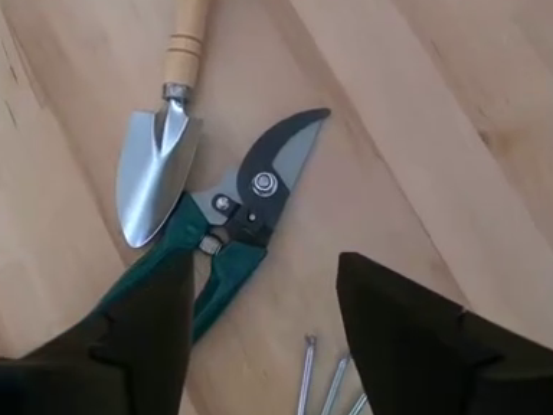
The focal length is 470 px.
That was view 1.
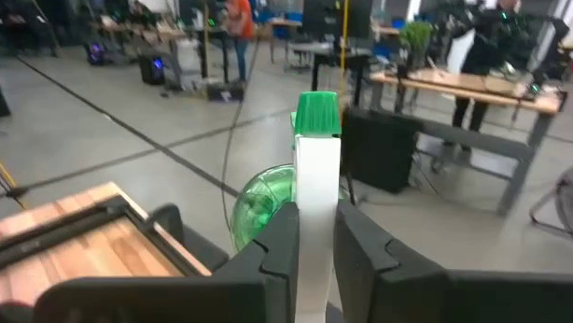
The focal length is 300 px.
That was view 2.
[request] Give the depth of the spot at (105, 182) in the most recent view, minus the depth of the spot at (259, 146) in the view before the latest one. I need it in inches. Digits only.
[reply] 89.2
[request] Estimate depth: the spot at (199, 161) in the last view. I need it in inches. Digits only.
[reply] 113.9
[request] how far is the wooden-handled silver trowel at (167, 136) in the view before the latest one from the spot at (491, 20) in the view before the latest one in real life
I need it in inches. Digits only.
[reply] 6.9
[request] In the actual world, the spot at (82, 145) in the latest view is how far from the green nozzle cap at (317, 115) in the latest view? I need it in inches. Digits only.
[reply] 145.0
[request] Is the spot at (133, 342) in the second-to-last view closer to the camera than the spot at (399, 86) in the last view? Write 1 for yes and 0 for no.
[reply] 1
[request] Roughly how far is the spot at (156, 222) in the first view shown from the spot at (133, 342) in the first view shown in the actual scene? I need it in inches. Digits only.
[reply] 6.3
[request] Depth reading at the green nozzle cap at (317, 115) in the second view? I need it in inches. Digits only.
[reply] 3.9
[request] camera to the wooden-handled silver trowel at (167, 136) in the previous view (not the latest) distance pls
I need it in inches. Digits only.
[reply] 9.0
